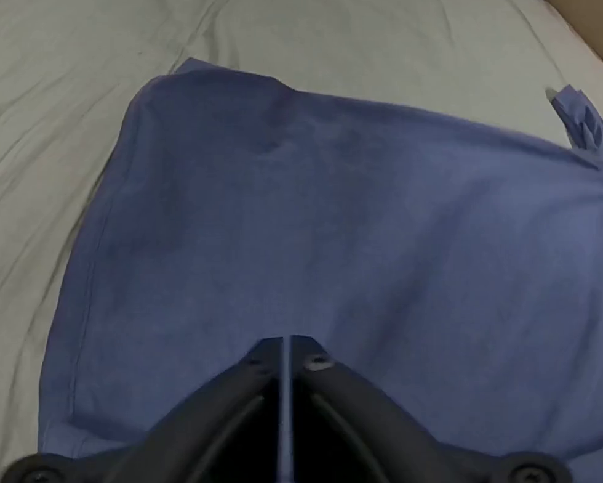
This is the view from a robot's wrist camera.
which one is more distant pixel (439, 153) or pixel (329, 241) Probably pixel (439, 153).
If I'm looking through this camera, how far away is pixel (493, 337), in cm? The camera is 18.8 centimeters from pixel (493, 337).
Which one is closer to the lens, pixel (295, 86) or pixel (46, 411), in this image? Closer: pixel (46, 411)
